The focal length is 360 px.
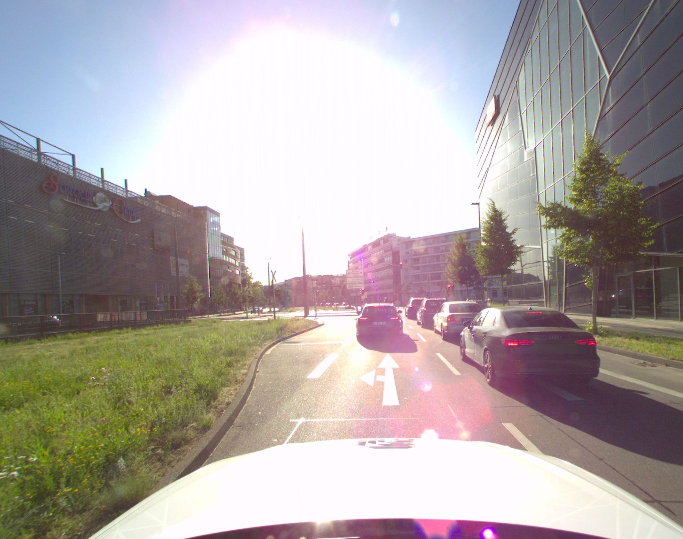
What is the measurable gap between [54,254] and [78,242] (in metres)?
4.85

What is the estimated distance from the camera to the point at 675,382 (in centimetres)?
540

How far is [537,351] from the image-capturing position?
4893 mm

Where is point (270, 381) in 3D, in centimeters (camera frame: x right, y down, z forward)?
(-135, 217, 696)

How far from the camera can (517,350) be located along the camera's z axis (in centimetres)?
534

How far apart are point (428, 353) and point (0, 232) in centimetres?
5803

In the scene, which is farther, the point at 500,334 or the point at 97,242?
the point at 97,242

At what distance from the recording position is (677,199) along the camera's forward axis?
1304cm

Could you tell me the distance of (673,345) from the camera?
806 centimetres

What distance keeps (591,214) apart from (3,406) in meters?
14.4

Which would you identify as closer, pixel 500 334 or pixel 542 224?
pixel 500 334

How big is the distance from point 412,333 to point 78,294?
60107 millimetres

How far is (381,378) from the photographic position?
671cm

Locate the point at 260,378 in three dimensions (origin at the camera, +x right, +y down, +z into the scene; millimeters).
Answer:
(-1608, 2220, 7297)

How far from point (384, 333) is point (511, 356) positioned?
25.5 feet

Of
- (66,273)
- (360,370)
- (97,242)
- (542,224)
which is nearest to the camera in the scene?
(360,370)

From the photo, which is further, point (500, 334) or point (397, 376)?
point (397, 376)

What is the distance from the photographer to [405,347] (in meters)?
10.9

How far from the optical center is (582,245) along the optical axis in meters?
11.0

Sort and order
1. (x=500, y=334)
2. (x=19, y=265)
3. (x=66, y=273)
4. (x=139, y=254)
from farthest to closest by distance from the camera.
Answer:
1. (x=139, y=254)
2. (x=66, y=273)
3. (x=19, y=265)
4. (x=500, y=334)

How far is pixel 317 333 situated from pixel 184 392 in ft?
39.7

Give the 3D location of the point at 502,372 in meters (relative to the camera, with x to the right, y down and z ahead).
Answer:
(2.66, 1.67, 5.47)

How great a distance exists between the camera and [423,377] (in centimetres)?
653
